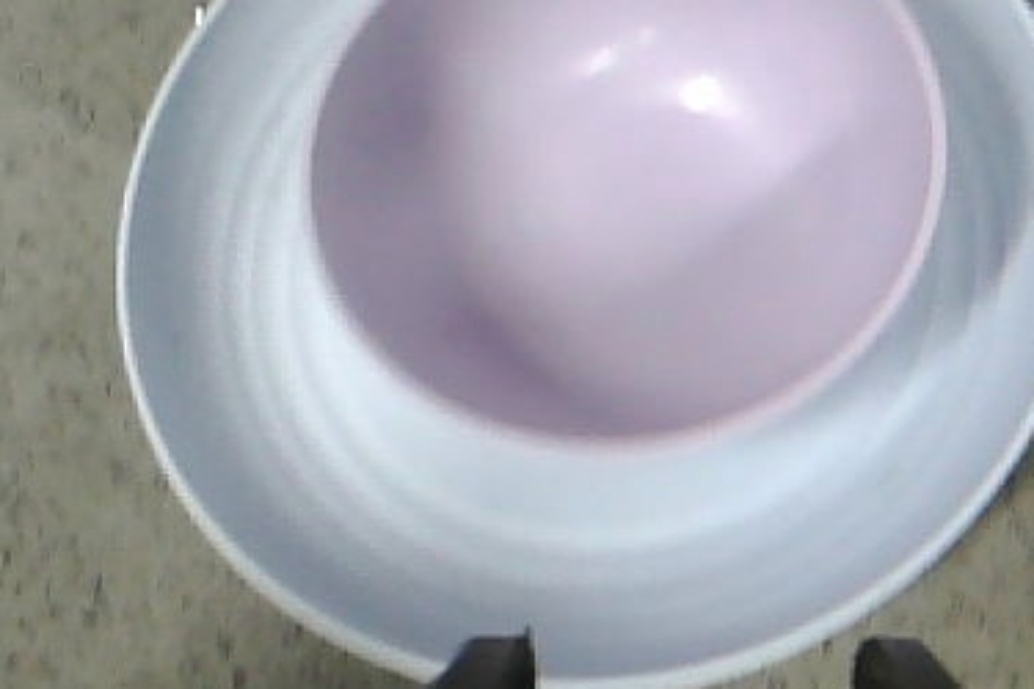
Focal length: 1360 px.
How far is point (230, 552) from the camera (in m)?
0.288
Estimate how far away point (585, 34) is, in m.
0.333
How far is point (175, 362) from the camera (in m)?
0.309
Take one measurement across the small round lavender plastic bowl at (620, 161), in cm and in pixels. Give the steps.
True size ≈ 12.9 cm
Opposite edges: (310, 161), (944, 161)
Size in the image = 944 - 310 = 634 px
